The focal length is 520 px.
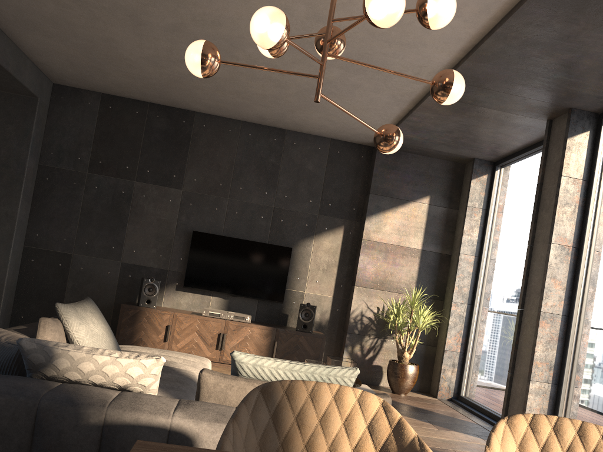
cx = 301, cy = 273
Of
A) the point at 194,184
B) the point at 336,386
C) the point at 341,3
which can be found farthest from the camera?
the point at 194,184

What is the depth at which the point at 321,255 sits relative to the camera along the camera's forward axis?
6.75 m

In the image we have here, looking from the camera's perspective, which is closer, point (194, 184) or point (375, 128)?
point (375, 128)

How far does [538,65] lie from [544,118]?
1.09 meters

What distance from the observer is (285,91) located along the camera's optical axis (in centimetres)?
541

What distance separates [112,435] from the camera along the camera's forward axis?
1685mm

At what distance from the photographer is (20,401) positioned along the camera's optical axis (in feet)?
5.49

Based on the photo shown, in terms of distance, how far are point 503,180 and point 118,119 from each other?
15.7 feet

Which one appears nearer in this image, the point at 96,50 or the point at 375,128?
the point at 96,50

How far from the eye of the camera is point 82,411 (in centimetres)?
169

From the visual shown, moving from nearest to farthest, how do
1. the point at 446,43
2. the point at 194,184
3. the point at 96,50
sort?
the point at 446,43
the point at 96,50
the point at 194,184

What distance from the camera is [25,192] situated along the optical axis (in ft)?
20.2

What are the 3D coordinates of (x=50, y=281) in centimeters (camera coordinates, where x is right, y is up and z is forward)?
(-307, -10, 637)

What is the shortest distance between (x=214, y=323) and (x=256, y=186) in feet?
6.06

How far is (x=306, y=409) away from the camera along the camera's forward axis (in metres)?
1.30

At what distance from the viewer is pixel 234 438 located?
1.14 m

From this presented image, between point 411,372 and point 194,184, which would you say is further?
point 194,184

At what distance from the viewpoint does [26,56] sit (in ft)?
18.4

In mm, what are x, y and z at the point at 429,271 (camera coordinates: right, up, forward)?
(1652, 34, 6706)

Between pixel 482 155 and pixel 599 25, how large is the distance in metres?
3.04

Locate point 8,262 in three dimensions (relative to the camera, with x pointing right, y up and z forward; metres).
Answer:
(-3.40, 0.13, 6.03)

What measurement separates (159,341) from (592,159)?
15.7ft

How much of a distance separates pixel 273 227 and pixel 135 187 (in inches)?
70.6
